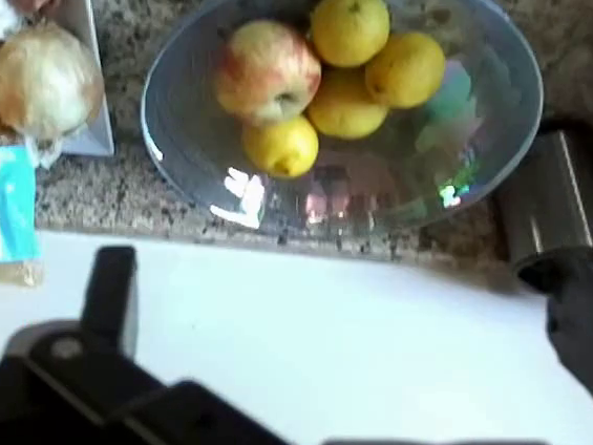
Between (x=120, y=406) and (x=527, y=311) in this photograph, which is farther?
(x=527, y=311)

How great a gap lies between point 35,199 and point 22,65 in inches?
5.69

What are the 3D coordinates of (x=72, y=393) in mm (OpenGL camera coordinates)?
(-31, -23, -103)

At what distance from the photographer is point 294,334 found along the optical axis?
2.287 feet

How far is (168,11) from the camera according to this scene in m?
0.621

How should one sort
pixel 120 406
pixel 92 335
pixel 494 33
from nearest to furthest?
1. pixel 120 406
2. pixel 92 335
3. pixel 494 33

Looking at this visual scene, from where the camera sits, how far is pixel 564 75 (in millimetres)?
676

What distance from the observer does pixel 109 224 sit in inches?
28.16

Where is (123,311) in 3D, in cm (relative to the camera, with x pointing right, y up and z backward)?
(-2.9, -1.5, -12.7)

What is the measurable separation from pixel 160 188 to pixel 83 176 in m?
0.075

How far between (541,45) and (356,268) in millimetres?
253

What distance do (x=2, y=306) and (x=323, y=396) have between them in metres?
0.295

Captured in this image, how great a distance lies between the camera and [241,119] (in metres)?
0.626

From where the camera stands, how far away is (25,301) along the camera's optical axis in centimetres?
67.4

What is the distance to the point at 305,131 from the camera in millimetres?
637

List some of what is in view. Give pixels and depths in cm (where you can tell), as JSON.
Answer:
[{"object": "onion tray", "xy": [90, 32], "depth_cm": 59.8}, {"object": "metal cup", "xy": [552, 194], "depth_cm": 68.6}, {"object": "glass fruit bowl", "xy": [172, 135]}]

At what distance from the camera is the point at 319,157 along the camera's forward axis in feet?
2.238

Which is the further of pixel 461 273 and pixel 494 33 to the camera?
pixel 461 273
